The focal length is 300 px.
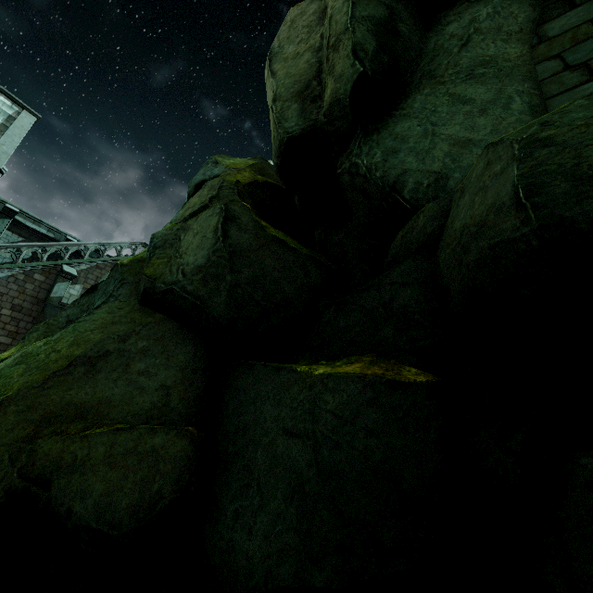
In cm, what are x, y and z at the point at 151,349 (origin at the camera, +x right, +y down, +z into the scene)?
(-222, 81, 454)

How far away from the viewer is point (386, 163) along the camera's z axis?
4637 millimetres

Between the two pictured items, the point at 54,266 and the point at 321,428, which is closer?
the point at 321,428

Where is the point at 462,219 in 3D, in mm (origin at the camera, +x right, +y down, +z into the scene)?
(1579, -734, 2814)

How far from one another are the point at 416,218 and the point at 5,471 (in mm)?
5619

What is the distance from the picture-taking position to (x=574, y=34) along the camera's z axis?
4500 mm

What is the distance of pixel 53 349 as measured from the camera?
14.4 feet

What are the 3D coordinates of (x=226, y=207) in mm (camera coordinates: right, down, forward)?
(-1203, -1537, 5098)

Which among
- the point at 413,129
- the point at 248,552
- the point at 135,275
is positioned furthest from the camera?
the point at 135,275

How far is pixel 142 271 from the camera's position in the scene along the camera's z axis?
18.6ft

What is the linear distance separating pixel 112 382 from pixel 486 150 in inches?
205

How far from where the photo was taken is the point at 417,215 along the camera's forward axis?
4.11 metres

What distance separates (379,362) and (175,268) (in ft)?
12.2

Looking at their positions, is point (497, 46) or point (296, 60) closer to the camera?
point (497, 46)

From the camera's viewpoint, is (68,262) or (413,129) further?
(68,262)

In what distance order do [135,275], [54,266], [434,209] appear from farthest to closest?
[54,266]
[135,275]
[434,209]

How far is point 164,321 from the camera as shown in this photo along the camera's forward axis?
4832mm

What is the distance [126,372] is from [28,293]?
16740 millimetres

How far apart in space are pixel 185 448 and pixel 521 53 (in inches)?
304

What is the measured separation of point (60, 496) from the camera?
3104mm

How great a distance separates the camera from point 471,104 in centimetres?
464

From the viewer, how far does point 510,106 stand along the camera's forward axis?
436cm

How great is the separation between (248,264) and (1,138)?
799 inches
